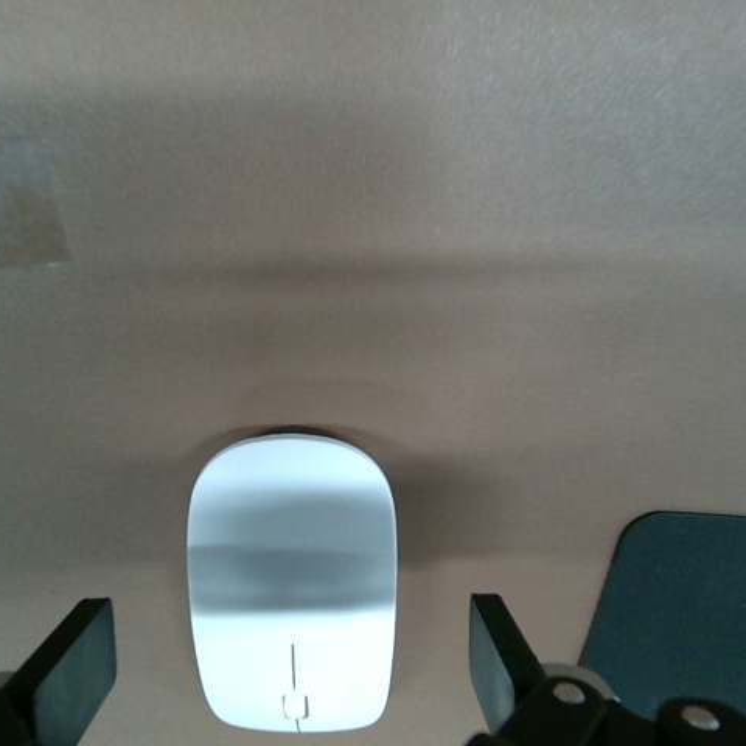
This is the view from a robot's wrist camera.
[request] State the distance between the gripper fingertips and the mouse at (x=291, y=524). Give it in centimeters. A rough figure will do. Answer in a sentence.
[reply] From the end effector fingertips to the mouse it is 2 cm.
